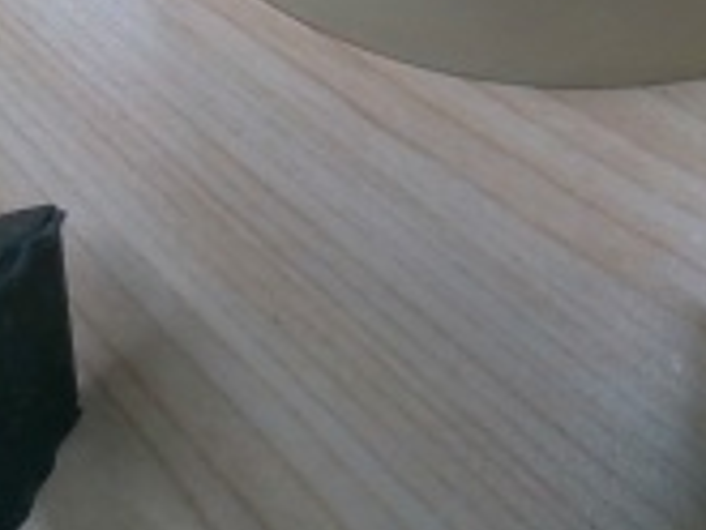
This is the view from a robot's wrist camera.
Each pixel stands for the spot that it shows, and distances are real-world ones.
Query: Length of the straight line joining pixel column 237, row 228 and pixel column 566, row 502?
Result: Close to 4.9 centimeters.
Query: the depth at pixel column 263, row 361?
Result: 10.7 centimeters, roughly.
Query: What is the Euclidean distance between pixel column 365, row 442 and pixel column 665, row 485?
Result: Estimated: 3.2 centimeters.
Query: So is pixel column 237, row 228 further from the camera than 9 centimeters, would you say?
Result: Yep.
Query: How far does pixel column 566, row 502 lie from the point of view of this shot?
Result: Somewhere near 10.1 centimeters.
